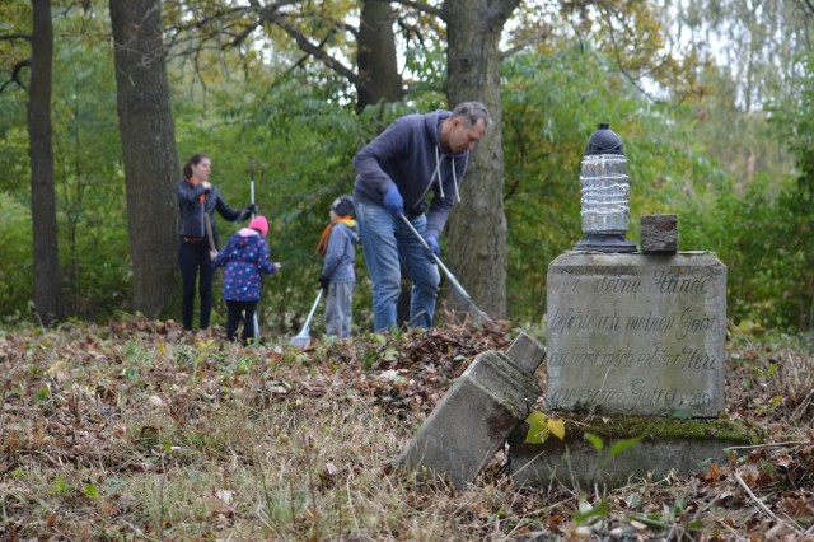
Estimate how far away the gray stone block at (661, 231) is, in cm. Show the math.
Edge pixels: (659, 214), (659, 253)
True span ≈ 18.2 cm
Span in pixels = 253 - 214 = 39 px
Focal length ≈ 1050 px
Depth = focal length * true span / span in pixels = 1050 * 18.2 / 39 = 490.0 cm
